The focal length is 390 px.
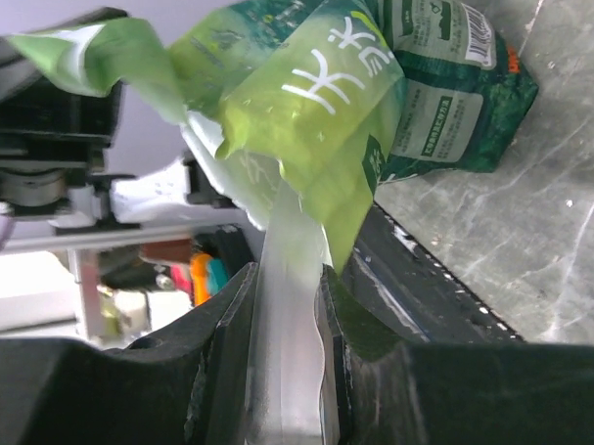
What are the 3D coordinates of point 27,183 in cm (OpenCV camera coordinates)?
(-20.7, -3.0, 29.7)

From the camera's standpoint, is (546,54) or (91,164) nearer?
(546,54)

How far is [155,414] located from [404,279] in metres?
0.32

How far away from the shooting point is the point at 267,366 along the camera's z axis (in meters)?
0.11

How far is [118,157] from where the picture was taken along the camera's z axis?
0.72 m

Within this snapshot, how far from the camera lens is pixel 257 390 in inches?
4.26

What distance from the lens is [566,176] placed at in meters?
0.21

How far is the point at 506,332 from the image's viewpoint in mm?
252

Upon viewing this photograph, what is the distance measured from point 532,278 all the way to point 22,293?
3.35 m

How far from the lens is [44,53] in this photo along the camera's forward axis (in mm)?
162

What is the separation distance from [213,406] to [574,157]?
0.739 feet

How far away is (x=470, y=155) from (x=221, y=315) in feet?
0.68

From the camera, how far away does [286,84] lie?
160 millimetres

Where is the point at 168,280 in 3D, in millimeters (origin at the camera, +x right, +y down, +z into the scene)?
(-470, 212, 1417)

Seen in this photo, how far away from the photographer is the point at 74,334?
3.02 m

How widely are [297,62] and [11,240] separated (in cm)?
72.1

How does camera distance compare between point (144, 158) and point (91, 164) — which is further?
point (144, 158)

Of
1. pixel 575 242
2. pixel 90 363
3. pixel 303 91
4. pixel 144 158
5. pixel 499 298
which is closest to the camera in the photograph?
pixel 90 363

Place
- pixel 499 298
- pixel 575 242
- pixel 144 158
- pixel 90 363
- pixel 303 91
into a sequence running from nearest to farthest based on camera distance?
pixel 90 363 < pixel 303 91 < pixel 575 242 < pixel 499 298 < pixel 144 158

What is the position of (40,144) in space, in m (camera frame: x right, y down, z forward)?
(-0.163, -0.050, 0.245)

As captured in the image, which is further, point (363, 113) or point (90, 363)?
point (363, 113)

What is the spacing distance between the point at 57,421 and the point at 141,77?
17.4cm

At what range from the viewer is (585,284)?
0.20m
